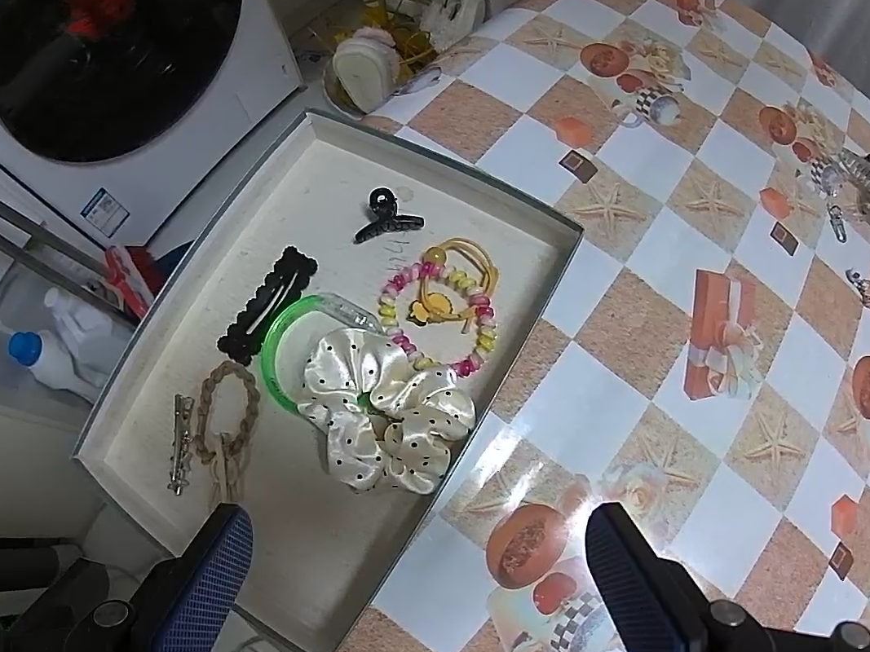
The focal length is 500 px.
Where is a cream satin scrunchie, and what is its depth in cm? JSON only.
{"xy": [410, 420], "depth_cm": 25.8}
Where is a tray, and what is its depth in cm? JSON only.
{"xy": [329, 542], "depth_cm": 28.5}
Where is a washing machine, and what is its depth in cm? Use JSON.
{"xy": [161, 49], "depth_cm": 65.9}
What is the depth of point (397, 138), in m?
0.306
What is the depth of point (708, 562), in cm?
26.5
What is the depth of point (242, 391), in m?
0.306
